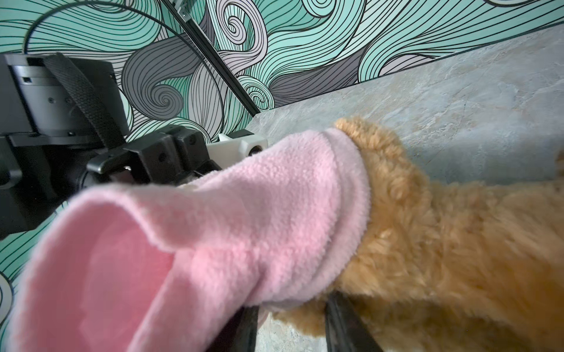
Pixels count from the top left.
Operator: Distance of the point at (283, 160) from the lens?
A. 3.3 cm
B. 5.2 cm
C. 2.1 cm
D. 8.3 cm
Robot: D.
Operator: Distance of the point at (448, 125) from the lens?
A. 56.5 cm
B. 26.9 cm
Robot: B.
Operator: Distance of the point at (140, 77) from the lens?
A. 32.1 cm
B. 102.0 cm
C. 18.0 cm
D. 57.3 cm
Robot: D.
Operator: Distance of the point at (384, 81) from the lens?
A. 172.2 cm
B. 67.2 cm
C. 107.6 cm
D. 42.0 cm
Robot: D.
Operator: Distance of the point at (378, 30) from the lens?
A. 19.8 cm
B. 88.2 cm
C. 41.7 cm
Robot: C.
